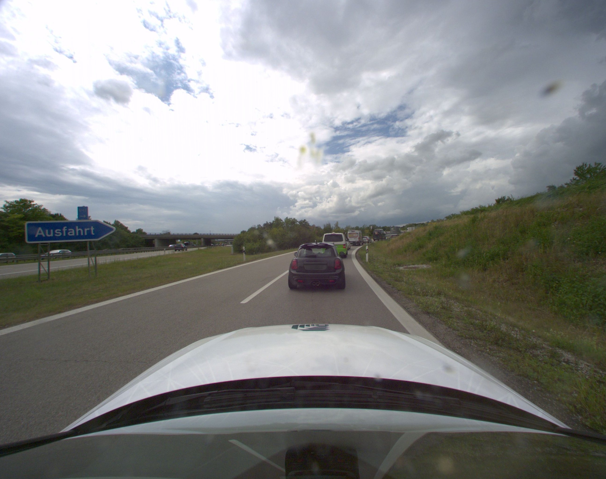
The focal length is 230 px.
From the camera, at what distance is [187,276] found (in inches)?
375

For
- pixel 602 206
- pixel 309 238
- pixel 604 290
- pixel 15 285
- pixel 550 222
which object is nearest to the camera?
pixel 604 290

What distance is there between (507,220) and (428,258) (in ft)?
12.8

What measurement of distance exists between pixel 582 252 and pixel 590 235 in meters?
0.66

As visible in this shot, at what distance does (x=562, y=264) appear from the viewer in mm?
6399

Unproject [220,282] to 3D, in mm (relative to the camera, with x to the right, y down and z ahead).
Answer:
(-3202, 1628, 8355)

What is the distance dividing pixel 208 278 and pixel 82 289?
153 inches

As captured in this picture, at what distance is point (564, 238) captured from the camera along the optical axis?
267 inches

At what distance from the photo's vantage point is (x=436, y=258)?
11955 mm

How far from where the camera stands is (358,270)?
10697mm

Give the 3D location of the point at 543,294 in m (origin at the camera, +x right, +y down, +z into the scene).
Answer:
(5.89, 1.39, 5.65)

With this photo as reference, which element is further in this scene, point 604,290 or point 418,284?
point 418,284

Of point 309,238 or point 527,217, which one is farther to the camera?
point 309,238

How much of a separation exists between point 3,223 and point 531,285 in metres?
79.6

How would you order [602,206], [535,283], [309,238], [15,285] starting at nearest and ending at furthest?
[535,283], [602,206], [15,285], [309,238]

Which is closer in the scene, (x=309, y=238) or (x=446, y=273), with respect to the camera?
(x=446, y=273)

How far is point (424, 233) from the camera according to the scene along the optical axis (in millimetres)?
21513

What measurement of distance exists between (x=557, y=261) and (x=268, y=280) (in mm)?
8703

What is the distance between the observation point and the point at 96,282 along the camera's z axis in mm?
9303

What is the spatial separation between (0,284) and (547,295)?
1908 centimetres

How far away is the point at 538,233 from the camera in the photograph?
26.2 ft

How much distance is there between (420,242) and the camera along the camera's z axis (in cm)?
1692

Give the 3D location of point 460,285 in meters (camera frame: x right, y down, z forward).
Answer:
(5.24, 1.59, 7.76)
